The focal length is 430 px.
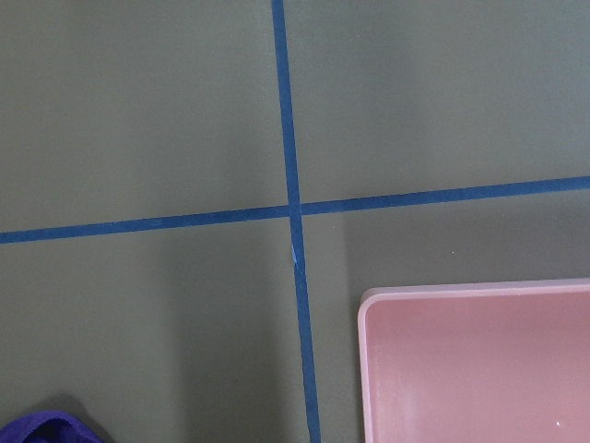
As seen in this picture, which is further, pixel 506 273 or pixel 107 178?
pixel 107 178

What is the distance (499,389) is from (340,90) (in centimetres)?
28.0

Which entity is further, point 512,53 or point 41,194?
point 41,194

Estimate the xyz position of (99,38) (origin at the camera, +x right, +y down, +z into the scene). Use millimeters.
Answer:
(-175, -162, 378)

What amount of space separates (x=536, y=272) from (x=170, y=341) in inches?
12.36

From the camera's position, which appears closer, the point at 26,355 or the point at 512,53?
the point at 512,53

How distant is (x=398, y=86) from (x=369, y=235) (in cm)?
12.9

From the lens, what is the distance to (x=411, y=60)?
360mm

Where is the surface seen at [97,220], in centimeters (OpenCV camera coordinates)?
(-17.5, 0.0, 37.5)

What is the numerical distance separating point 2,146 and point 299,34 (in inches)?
11.17

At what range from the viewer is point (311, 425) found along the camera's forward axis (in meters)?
0.36

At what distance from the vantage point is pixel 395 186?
35.9 centimetres

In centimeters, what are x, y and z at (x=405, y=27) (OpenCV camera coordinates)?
(9.3, -16.4, 36.1)

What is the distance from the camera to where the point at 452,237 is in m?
0.35

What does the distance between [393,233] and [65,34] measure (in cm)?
33.9

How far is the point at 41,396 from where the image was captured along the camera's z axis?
14.82 inches

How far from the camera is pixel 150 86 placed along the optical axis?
374mm

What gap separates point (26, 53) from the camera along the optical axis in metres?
0.38

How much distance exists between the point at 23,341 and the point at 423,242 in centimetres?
36.2

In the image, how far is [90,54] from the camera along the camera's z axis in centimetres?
37.8

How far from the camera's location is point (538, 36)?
35.4cm
